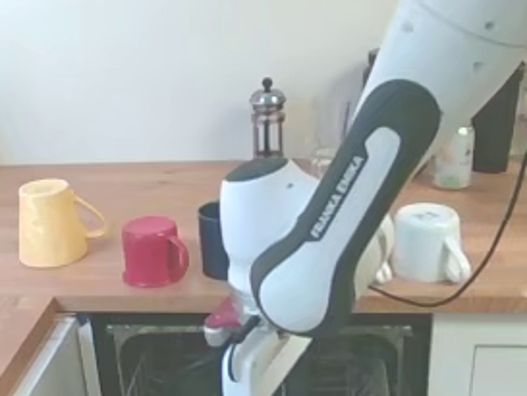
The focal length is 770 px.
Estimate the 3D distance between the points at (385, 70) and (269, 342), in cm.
33.9
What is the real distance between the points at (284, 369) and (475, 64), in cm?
42.2
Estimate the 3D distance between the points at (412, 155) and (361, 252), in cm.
9.4
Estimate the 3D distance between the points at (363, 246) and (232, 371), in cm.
22.7
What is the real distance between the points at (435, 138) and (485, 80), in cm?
5.8
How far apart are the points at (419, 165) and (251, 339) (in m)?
0.29
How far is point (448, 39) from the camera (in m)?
0.59
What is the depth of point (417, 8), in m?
0.59
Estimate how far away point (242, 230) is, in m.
0.79
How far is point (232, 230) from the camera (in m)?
0.80
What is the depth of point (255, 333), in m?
0.84
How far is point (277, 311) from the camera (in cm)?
70.2
